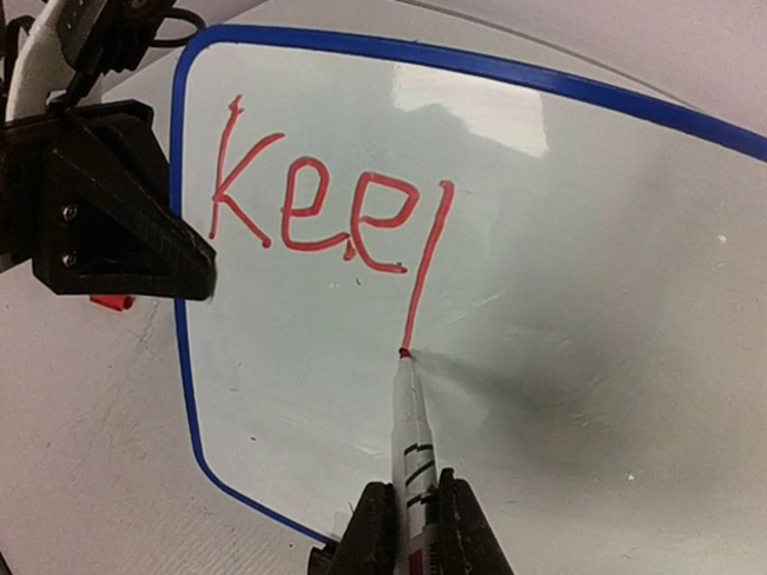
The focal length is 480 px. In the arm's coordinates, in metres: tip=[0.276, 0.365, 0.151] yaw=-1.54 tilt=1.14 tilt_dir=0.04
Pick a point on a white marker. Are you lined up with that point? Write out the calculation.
White marker: pixel (412, 434)
Where the gripper would land if it went straight down: (425, 501)
Error right in the image ≈ -0.002 m
Error up in the image ≈ 0.017 m
Image right, in the arm's axes = (cos(yaw), sin(yaw)) = (cos(-1.54), sin(-1.54)) = (0.031, -1.000)
Image up, in the arm's axes = (-sin(yaw), cos(yaw)) = (1.000, 0.031)
Move = error right × image right + error up × image up = -0.002 × (0.031, -1.000) + 0.017 × (1.000, 0.031) = (0.017, 0.003) m
New position = tip + move = (0.276, 0.365) + (0.017, 0.003) = (0.293, 0.368) m
Distance to move = √(0.017² + 0.003²) = 0.017 m
Lined up (within 0.02 m)? 0.017 < 0.02, so yes
